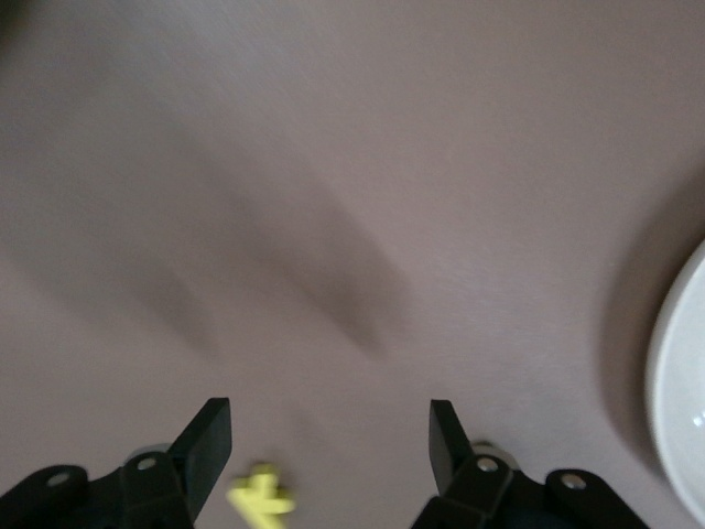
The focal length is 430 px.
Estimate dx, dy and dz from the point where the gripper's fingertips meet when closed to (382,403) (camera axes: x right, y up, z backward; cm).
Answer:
(2.3, -0.3, -4.4)

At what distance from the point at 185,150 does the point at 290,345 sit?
9.9 centimetres

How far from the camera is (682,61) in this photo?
182 mm

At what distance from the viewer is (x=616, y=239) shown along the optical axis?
0.196 metres

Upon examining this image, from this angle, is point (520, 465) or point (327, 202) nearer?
point (327, 202)

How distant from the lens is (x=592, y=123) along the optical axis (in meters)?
0.186

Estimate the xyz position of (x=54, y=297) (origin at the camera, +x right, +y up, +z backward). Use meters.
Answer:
(-0.138, -0.013, -0.193)

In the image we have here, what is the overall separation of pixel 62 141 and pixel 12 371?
0.362ft

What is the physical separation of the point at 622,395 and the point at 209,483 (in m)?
0.195

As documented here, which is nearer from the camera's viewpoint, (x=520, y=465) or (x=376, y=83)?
(x=376, y=83)

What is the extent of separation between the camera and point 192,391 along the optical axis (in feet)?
0.669

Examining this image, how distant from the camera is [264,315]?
0.198m

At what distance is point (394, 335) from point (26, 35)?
0.657 feet

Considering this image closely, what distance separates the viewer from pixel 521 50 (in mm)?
180

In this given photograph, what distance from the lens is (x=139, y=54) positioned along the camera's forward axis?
0.578 feet

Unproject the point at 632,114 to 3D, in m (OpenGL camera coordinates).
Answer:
(0.122, 0.068, -0.186)

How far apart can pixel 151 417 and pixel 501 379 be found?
17.1 centimetres

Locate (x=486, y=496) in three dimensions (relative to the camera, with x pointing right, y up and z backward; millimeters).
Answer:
(29, -51, -96)

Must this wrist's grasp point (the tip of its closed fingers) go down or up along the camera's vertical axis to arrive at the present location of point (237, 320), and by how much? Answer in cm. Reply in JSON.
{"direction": "up", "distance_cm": 3.9}

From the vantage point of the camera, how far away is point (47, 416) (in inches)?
8.01

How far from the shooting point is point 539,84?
0.183m

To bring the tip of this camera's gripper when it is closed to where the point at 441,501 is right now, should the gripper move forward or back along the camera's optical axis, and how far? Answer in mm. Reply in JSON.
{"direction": "back", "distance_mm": 75}

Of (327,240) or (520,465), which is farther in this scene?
(520,465)

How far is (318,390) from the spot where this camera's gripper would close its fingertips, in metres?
0.042

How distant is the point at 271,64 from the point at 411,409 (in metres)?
0.169
